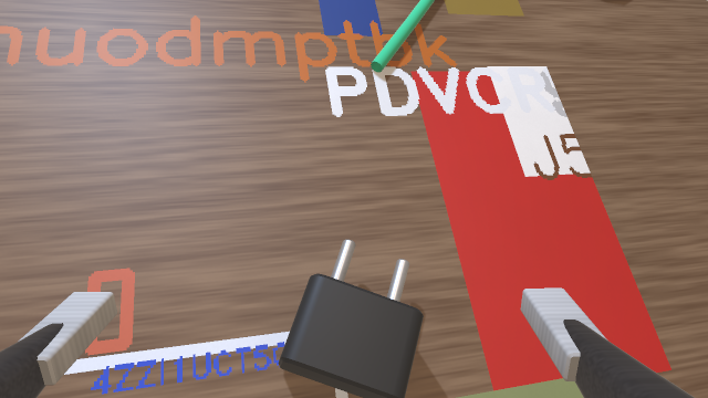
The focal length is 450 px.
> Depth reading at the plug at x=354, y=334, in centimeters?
12.4 centimeters
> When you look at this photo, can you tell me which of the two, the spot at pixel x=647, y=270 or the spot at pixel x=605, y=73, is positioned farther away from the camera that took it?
the spot at pixel x=605, y=73
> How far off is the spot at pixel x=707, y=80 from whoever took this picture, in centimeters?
23.9 centimeters
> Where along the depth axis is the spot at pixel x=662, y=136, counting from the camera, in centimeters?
21.5 centimeters
